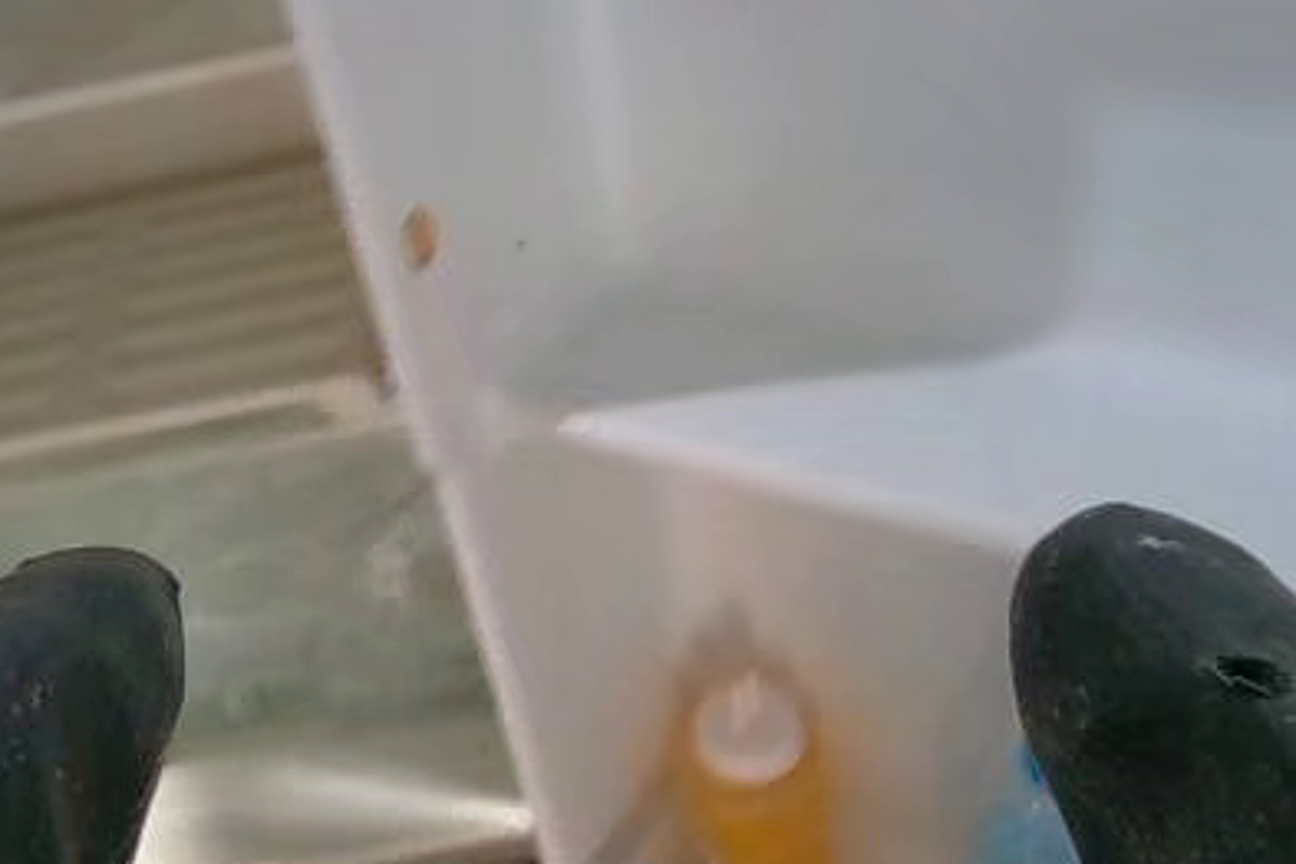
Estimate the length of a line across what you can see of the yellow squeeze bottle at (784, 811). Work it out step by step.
Real size ≈ 5.2 cm
Edge pixels: (701, 840), (832, 796)
Size in the image = √((832 − 701)² + (840 − 796)²) = 138 px
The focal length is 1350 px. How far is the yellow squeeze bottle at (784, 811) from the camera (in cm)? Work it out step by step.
Depth = focal length × real size / size in the image = 1350 × 5.2 / 138 = 50.9 cm
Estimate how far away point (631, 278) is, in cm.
37.7
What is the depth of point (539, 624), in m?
0.438
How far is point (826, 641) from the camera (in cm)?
45.2
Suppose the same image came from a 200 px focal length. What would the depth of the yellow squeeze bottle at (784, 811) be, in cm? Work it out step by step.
Depth = focal length × real size / size in the image = 200 × 5.2 / 138 = 7.5 cm
